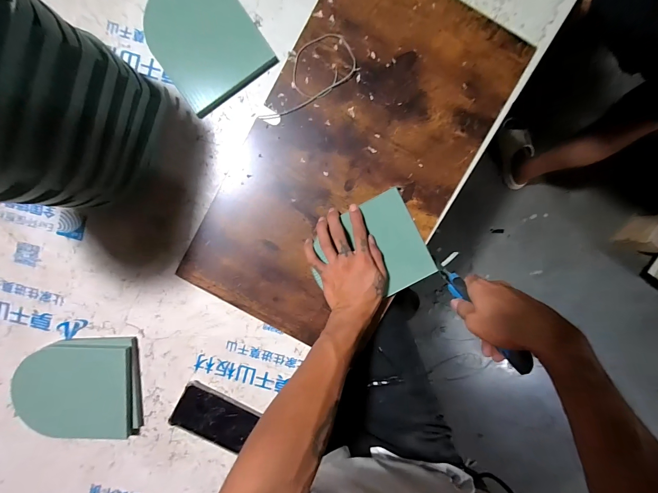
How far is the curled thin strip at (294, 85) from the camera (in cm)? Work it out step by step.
Edge pixels: (257, 118), (354, 54)
True span ≈ 17.4 cm
Span in the image = √((354 - 257)² + (118 - 54)²) = 116 px
Focal length ≈ 300 px
Distance from the camera = focal length · true span / span in the image = 300 · 17.4 / 116 = 45.0 cm
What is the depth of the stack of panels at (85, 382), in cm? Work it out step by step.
Edge pixels: (10, 388), (141, 388)
True span ≈ 20.5 cm
Span in the image = 141 - 10 = 131 px
Distance from the camera = focal length · true span / span in the image = 300 · 20.5 / 131 = 46.9 cm
